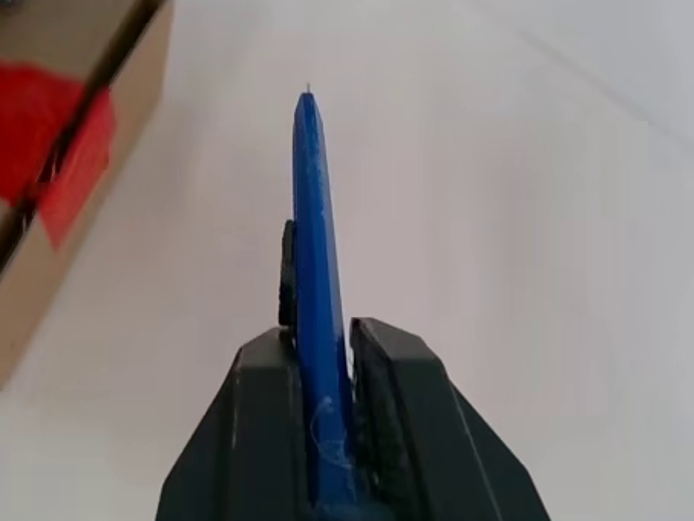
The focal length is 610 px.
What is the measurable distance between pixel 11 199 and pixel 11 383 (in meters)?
0.064

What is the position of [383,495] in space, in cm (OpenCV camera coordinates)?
(0.4, 2.6, 6.5)

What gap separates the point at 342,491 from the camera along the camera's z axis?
0.211 feet

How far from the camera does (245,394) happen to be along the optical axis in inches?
2.69

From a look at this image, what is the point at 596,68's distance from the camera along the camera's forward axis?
0.334 m

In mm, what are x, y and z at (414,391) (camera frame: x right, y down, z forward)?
(8, 15, 70)

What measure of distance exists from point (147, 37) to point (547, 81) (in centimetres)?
20.8

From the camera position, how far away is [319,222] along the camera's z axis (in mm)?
100

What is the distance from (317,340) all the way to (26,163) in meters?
0.125

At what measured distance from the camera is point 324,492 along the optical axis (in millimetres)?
64

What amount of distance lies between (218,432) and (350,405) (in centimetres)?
1.8

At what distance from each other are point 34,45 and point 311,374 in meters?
0.162

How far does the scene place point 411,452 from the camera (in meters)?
0.063

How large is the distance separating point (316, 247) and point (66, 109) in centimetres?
11.9

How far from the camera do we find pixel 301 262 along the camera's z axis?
9.4 centimetres

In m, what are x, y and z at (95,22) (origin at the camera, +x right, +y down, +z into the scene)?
(-0.081, -0.077, 0.192)

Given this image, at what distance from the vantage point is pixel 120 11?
195 mm

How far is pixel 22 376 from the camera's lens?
185 millimetres
